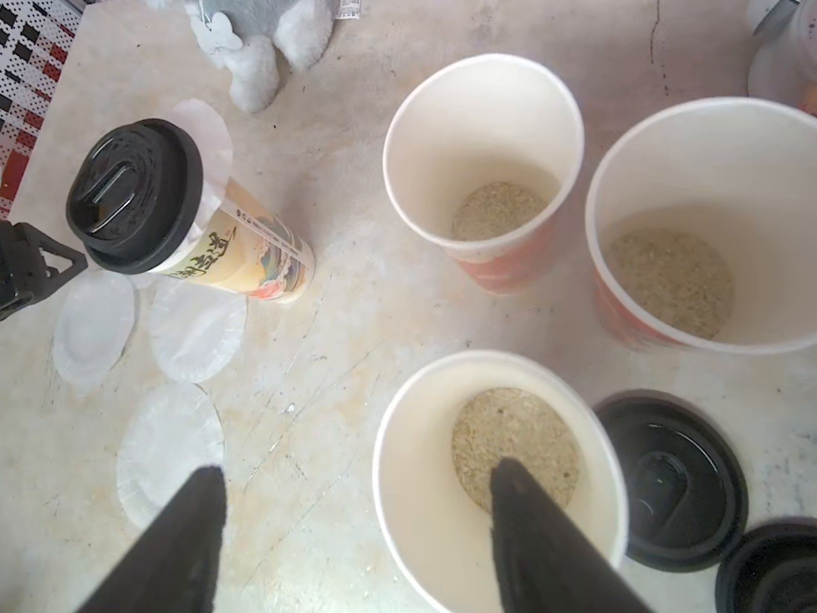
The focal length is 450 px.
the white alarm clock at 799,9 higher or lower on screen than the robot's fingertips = higher
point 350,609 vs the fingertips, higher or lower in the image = lower
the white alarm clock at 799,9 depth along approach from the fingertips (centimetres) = 25.0
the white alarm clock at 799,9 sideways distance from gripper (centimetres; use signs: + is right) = 27.5
